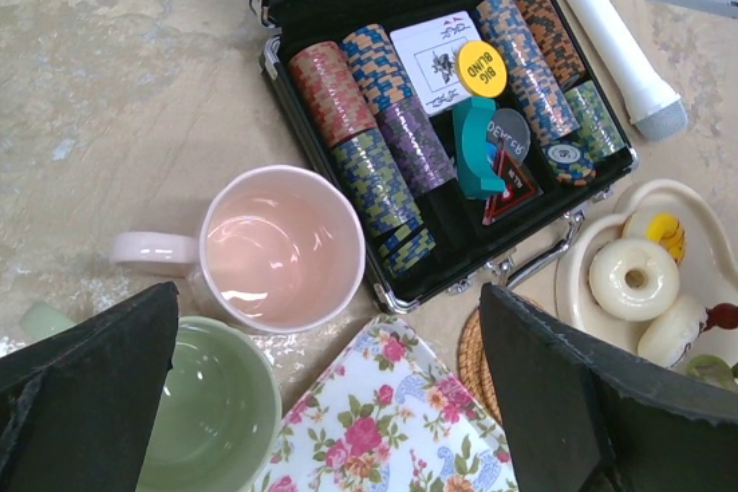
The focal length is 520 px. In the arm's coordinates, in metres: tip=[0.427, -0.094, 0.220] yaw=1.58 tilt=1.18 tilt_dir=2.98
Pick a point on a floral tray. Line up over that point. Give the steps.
Floral tray: pixel (387, 443)
Spot straight below the gripper: (243, 326)
Gap right in the image ≈ 0.120 m
Gap up in the image ≈ -0.067 m
Image right, in the arm's axes = (cos(yaw), sin(yaw)) = (cos(1.58), sin(1.58)) = (-0.009, 1.000)
Image up, in the arm's axes = (-sin(yaw), cos(yaw)) = (-1.000, -0.009)
Move = gap right · image right + gap up · image up = 0.120 · (-0.009, 1.000) + (-0.067) · (-1.000, -0.009) = (0.066, 0.121) m
Target = tip + move = (0.427, -0.094) + (0.066, 0.121) = (0.493, 0.027) m
Distance to move = √(0.066² + 0.121²) = 0.138 m
Lined up before the move (within 0.02 m)? 0.138 ≥ 0.02, so no
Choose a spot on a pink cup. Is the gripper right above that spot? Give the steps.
Pink cup: pixel (276, 252)
Spot straight below the gripper: (243, 326)
Gap right in the image ≈ 0.035 m
Gap up in the image ≈ 0.055 m
Image right, in the arm's axes = (cos(yaw), sin(yaw)) = (cos(1.58), sin(1.58)) = (-0.009, 1.000)
Image up, in the arm's axes = (-sin(yaw), cos(yaw)) = (-1.000, -0.009)
Move = gap right · image right + gap up · image up = 0.035 · (-0.009, 1.000) + 0.055 · (-1.000, -0.009) = (-0.055, 0.035) m
Target = tip + move = (0.427, -0.094) + (-0.055, 0.035) = (0.372, -0.059) m
Distance to move = √((-0.055)² + 0.035²) = 0.065 m
Lined up (within 0.02 m)? 0.065 ≥ 0.02, so no
